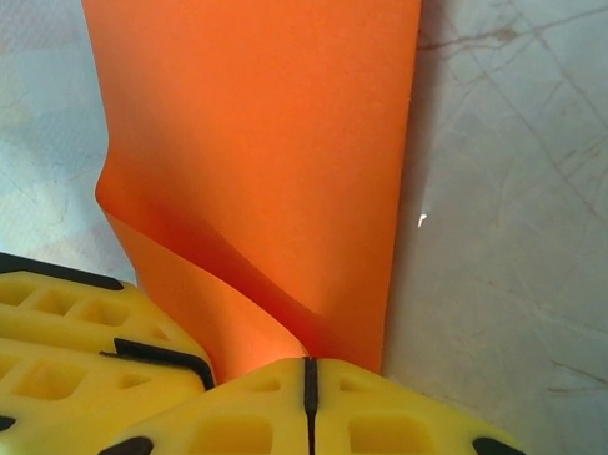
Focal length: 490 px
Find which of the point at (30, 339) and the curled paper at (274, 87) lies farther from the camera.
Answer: The point at (30, 339)
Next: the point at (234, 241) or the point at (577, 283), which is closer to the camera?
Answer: The point at (577, 283)
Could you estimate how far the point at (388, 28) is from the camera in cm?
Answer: 6.3 cm
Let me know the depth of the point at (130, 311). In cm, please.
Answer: 12.2 cm
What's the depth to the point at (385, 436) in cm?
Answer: 7.2 cm
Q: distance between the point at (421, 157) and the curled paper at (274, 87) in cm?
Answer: 2.8 cm
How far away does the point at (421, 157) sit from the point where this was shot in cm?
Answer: 6.9 cm
